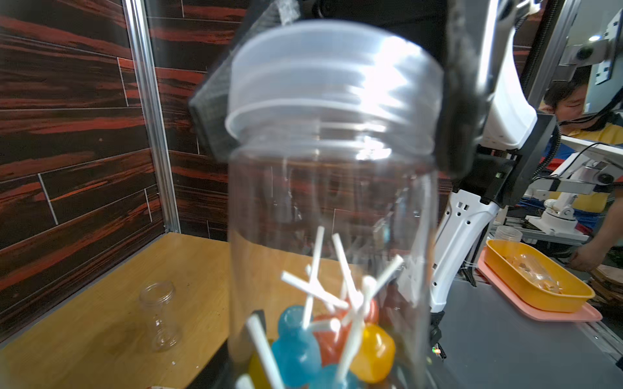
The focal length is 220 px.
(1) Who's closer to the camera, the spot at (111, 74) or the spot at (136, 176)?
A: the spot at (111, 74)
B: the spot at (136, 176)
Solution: A
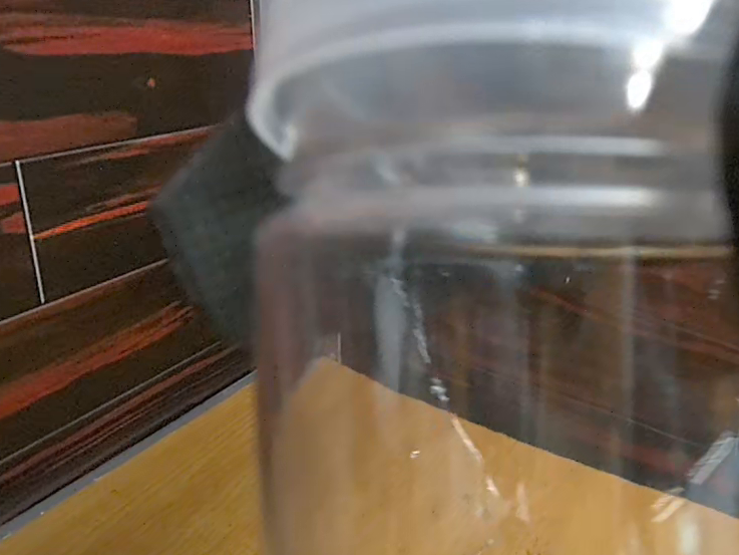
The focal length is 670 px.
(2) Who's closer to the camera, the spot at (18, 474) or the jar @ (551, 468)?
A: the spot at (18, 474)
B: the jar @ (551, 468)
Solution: B
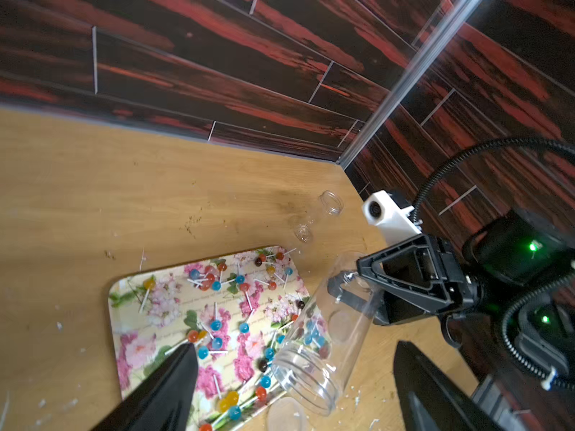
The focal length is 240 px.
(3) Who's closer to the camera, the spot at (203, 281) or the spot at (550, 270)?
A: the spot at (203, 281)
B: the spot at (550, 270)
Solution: B
